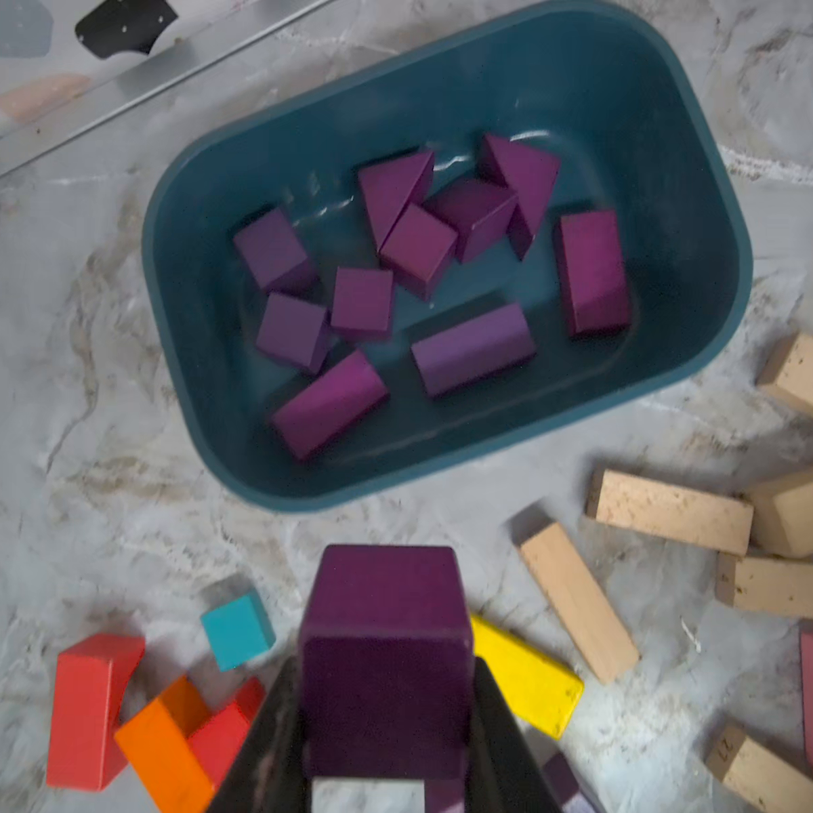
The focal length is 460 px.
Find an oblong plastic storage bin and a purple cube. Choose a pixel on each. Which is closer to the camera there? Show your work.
Oblong plastic storage bin: pixel (568, 77), depth ~ 21.8 cm
Purple cube: pixel (387, 624), depth ~ 7.7 cm
Compare the depths: 7.7 < 21.8
Answer: purple cube
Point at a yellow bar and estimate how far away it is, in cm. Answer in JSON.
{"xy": [541, 687], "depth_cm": 22.4}
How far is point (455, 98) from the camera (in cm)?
21.9
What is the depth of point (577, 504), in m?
0.243
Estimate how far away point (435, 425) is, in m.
0.246
